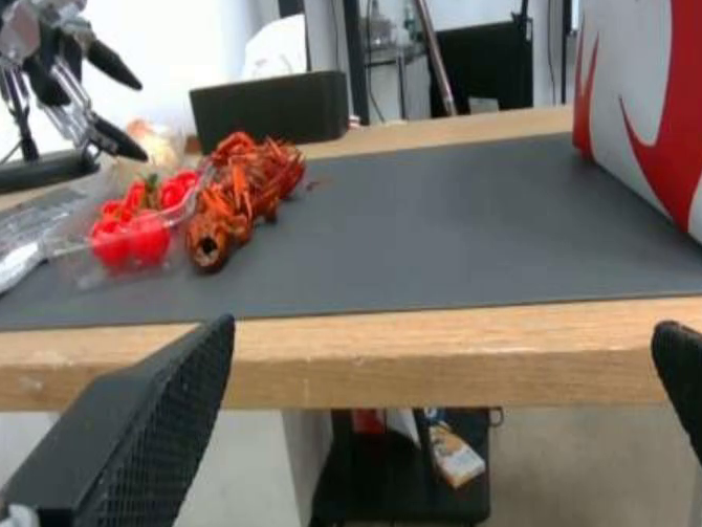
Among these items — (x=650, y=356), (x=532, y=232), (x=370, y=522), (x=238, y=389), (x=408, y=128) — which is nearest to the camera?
(x=650, y=356)

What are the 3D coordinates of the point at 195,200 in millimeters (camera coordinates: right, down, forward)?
(-114, -34, 396)

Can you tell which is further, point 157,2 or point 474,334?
point 157,2

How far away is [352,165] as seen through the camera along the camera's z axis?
2.014 feet

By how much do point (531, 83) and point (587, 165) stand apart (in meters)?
2.387

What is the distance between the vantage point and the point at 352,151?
69.8 cm

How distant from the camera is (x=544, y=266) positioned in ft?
0.918

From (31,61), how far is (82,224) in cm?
22.9

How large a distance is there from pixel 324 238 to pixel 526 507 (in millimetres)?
1034

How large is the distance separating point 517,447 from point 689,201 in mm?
1210

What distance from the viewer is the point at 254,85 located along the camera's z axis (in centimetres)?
80.6

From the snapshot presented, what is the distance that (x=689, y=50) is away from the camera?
10.05 inches

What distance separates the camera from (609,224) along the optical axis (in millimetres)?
316

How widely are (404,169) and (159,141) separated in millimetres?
301

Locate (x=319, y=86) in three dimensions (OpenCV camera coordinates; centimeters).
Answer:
(-4.5, -19.8, 79.2)

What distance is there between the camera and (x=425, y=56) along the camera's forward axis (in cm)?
278.2

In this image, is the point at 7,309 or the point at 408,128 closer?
the point at 7,309

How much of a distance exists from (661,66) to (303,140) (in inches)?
23.30

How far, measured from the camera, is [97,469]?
76 mm

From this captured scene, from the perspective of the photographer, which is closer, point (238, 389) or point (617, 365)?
point (617, 365)

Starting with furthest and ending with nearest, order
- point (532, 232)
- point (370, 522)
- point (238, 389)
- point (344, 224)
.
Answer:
point (370, 522)
point (344, 224)
point (532, 232)
point (238, 389)

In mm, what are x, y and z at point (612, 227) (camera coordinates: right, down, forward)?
(166, -17, 311)

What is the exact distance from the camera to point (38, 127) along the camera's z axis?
1.048m
